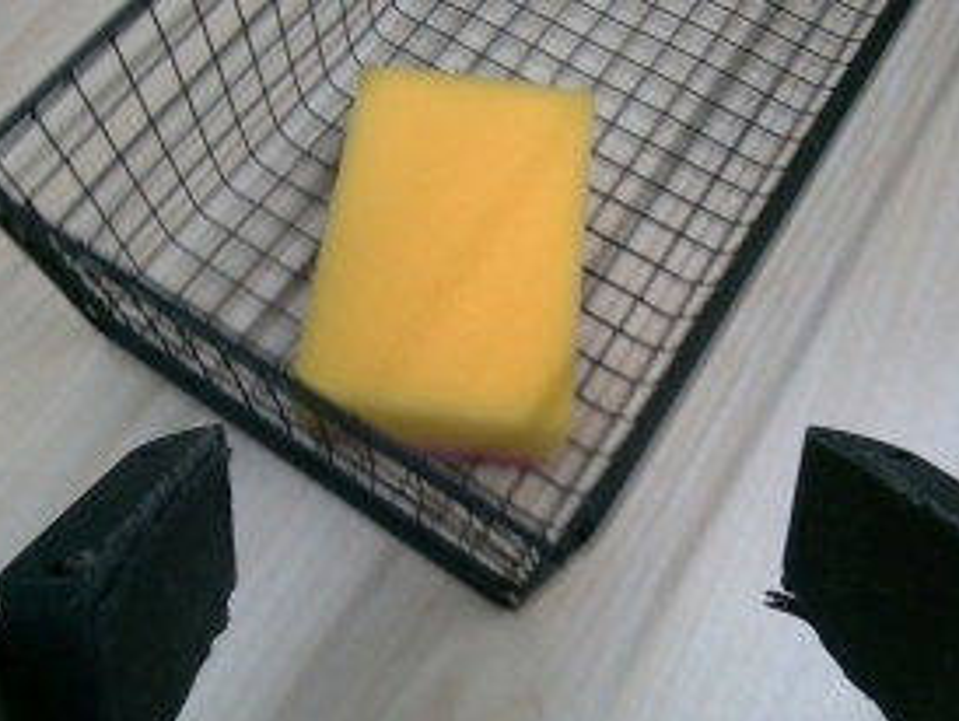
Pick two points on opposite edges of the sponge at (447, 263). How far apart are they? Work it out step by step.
Actual size ≈ 6.8 cm
Opposite edges: (323, 245), (579, 282)
Apparent size = sqrt((579 - 323)^2 + (282 - 245)^2) = 259 px
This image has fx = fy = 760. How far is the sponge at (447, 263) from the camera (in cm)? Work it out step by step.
Distance = focal length * actual size / apparent size = 760 * 6.8 / 259 = 20.0 cm
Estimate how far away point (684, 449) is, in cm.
21.7
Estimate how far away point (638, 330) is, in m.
0.228
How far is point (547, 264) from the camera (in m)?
0.198
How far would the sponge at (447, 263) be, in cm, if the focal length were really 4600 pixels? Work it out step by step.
Distance = focal length * actual size / apparent size = 4600 * 6.8 / 259 = 120.8 cm
